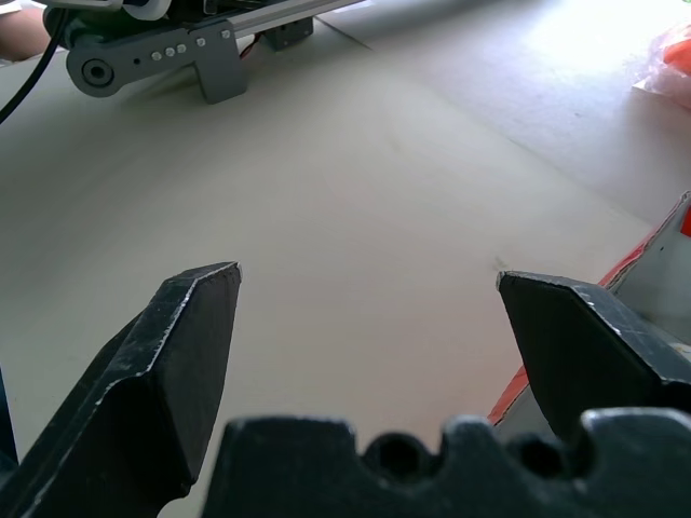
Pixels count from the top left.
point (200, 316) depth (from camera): 7.3cm
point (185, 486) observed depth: 6.5cm
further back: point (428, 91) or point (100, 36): Point (428, 91)
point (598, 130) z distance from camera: 34.7cm
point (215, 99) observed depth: 35.8cm
